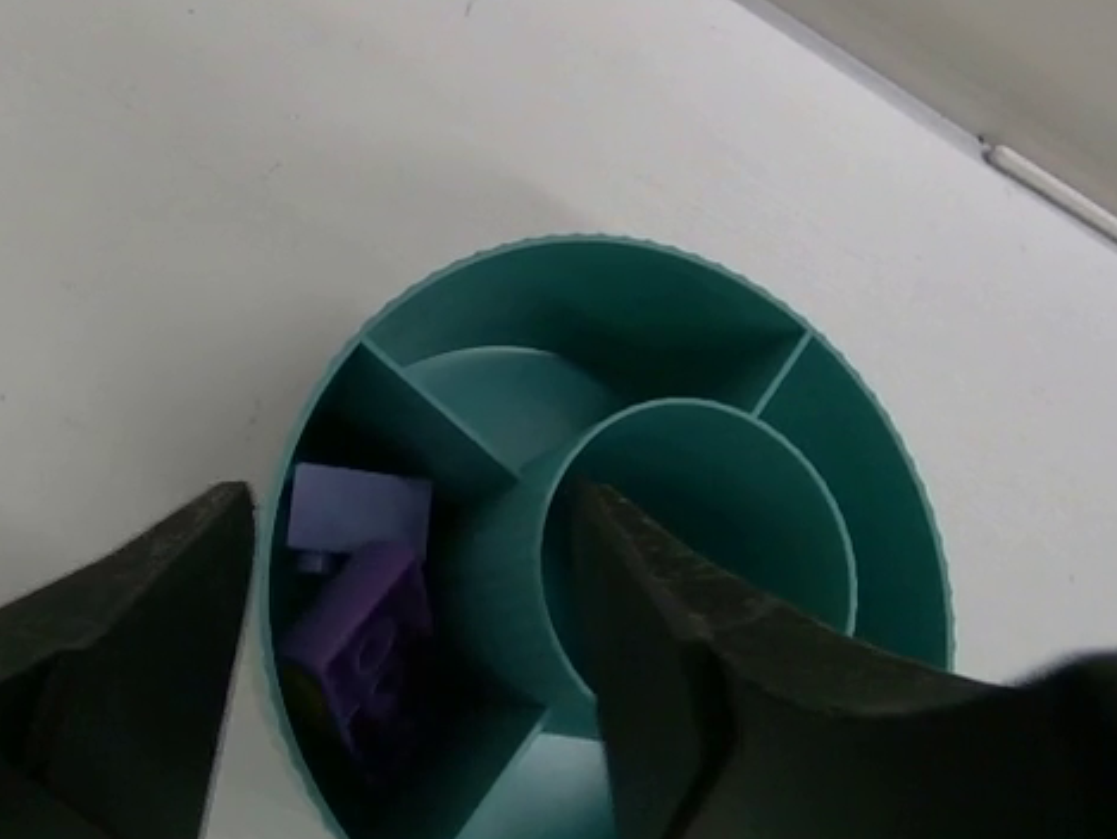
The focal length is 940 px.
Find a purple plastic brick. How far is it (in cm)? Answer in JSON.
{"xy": [353, 651], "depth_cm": 18.2}
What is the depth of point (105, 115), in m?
0.28
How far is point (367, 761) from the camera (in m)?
0.20
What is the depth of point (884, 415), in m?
0.21
